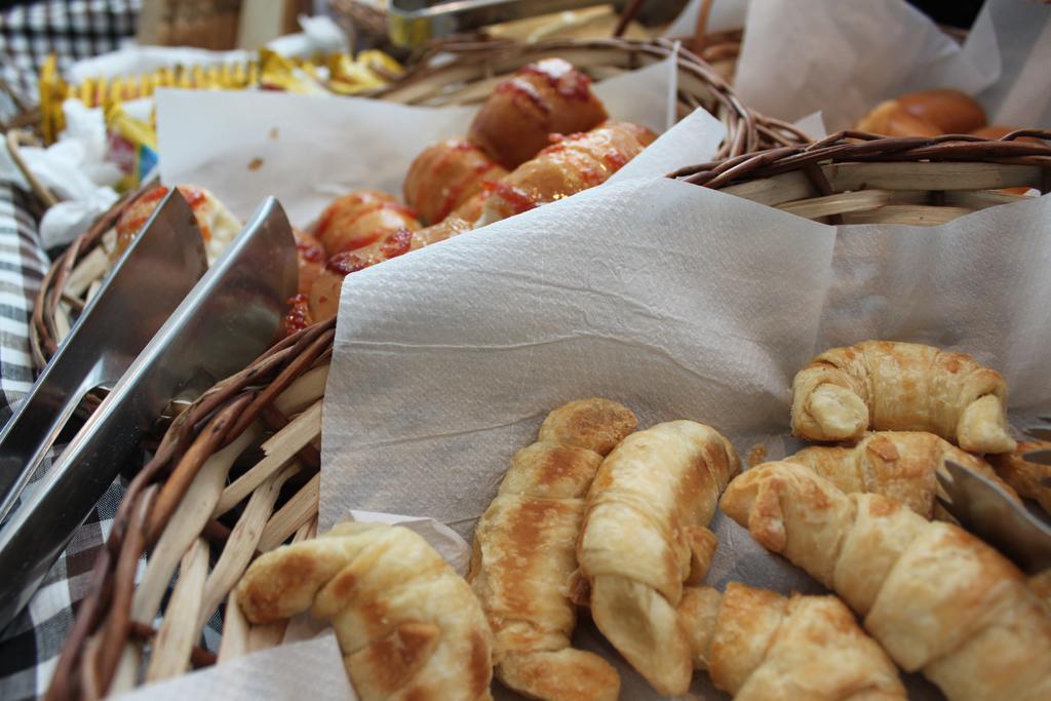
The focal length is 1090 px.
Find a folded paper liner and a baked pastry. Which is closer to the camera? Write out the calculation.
Folded paper liner: at (338, 139), depth ≈ 63.2 cm
Baked pastry: at (652, 542), depth ≈ 35.6 cm
Compare the depths: 35.6 < 63.2
Answer: baked pastry
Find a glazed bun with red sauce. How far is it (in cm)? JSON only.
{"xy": [566, 168], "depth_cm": 48.6}
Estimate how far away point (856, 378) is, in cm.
41.8
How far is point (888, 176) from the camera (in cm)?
44.4
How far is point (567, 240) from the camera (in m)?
0.414
